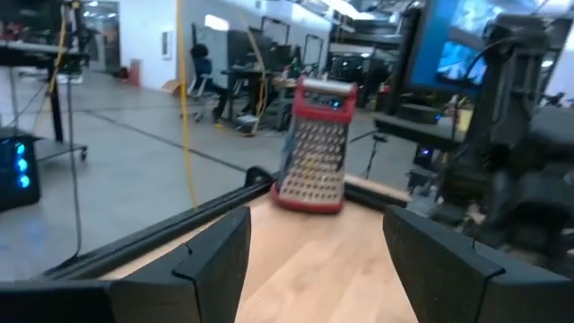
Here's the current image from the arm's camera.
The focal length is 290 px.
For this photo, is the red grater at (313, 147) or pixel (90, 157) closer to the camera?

red grater at (313, 147)

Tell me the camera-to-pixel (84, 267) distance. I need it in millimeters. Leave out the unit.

343

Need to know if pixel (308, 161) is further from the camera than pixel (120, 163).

no

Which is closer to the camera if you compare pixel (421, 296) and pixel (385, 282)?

pixel (421, 296)

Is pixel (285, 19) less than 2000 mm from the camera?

no

